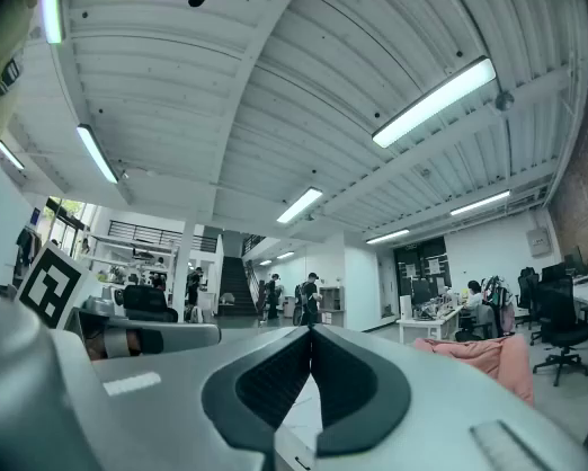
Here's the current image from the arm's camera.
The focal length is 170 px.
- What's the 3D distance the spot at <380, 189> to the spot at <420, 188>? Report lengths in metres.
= 0.77
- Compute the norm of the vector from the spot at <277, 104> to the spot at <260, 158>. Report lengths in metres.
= 0.83
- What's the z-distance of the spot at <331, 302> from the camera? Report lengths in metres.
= 4.13
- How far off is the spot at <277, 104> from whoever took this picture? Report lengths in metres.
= 1.45
